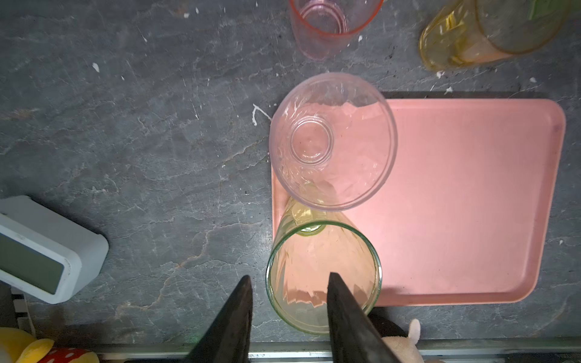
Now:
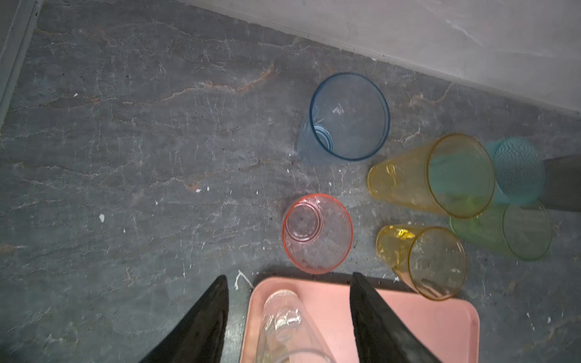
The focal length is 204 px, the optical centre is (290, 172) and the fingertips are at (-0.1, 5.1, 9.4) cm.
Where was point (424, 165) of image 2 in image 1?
out of view
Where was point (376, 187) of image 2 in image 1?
out of view
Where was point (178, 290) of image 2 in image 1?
[195, 134]
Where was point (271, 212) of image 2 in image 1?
[278, 28]
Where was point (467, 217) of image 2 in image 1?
out of view
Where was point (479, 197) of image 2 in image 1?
out of view
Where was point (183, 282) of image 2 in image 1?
[197, 125]
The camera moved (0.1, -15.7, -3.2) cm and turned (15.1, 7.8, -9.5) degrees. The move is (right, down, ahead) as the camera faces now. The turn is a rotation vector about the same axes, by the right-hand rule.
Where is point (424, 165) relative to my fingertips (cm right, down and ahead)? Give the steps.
Match in image 1: out of view, so can't triangulate
Depth by eye ~ 21.0 cm
Right of the camera = (x - centre x) * depth / focal length = (424 - 290) * 21.0 / 204 = 13.8 cm
Down from the camera = (y - centre y) * depth / focal length = (165 - 172) * 21.0 / 204 = -0.7 cm
From the fingertips = (right, down, depth) - fingertips = (13.8, -0.7, 21.0) - (-0.1, 5.1, 9.4) = (13.9, -5.8, 11.6) cm
Is that point where the fingertips would close? no
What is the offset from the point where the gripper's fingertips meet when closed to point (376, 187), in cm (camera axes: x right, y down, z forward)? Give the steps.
Match in image 1: out of view, so can't triangulate
Depth by eye ~ 31.9 cm
Right of the camera ~ 13.5 cm
Down from the camera ~ 2.1 cm
From the fingertips = (right, down, depth) - fingertips = (13.5, 2.1, 31.9) - (-0.1, 5.1, 9.4) = (13.6, -3.0, 22.5) cm
Is that point where the fingertips would close? no
